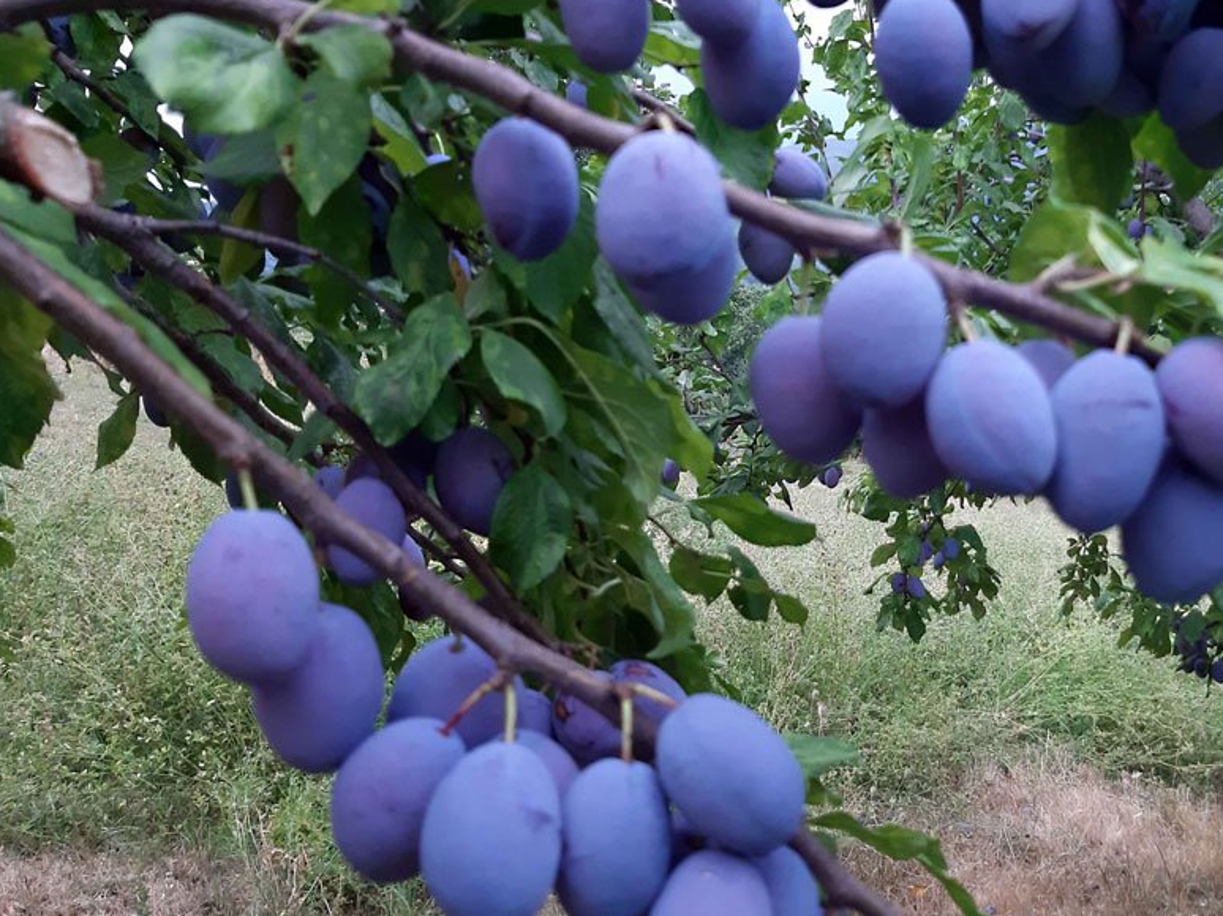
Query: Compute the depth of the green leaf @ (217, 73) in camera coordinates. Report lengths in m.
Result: The camera is 0.476 m from the green leaf @ (217, 73).
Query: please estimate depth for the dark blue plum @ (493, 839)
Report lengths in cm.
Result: 44.1 cm.
